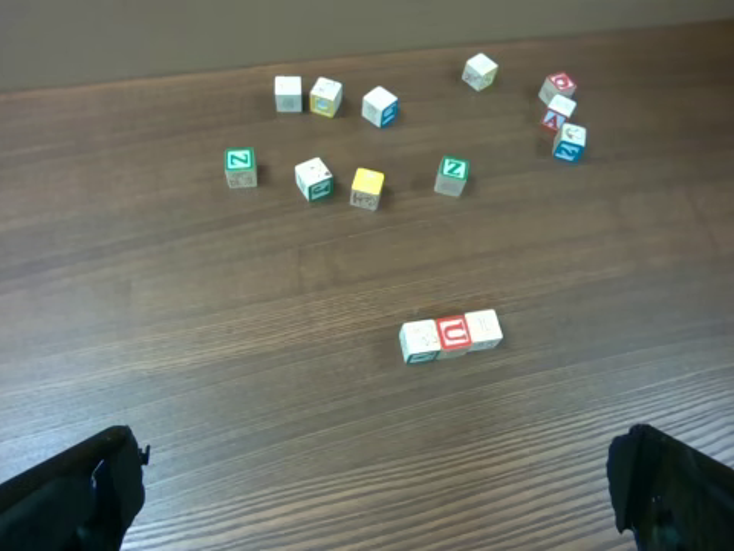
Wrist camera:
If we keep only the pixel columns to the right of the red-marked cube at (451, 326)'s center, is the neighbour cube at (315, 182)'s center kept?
no
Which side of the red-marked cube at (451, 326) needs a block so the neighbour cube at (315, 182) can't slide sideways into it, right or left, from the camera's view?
left
